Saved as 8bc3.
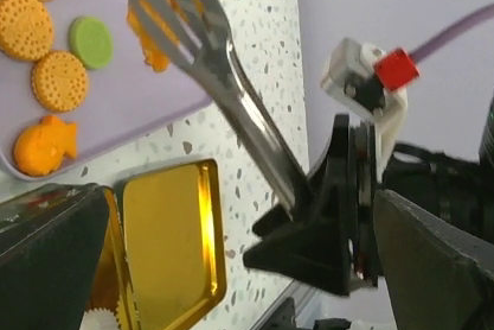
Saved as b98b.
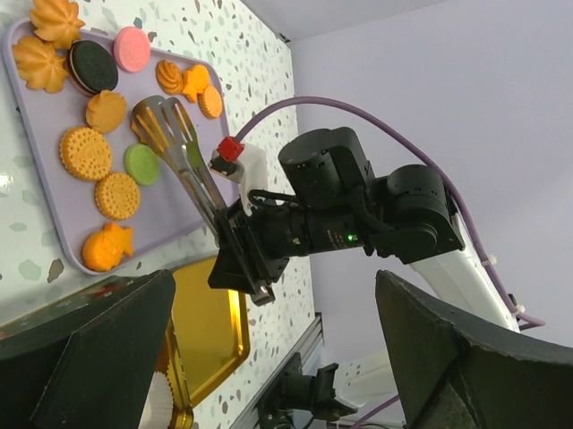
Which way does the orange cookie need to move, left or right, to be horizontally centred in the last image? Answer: Right.
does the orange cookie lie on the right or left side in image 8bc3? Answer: Left.
